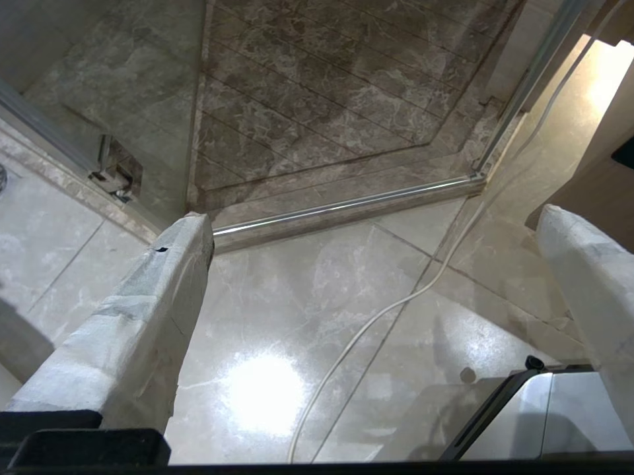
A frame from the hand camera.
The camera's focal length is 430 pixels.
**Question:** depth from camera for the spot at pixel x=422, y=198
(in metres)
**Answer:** 0.733 m

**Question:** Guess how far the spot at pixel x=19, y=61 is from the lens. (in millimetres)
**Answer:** 795 mm

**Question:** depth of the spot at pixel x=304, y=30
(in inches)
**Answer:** 33.8 in

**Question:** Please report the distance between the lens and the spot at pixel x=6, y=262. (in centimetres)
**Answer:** 75.5 cm

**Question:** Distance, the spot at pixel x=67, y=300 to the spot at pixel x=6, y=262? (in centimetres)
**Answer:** 13.4 cm

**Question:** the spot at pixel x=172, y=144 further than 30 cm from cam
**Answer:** yes

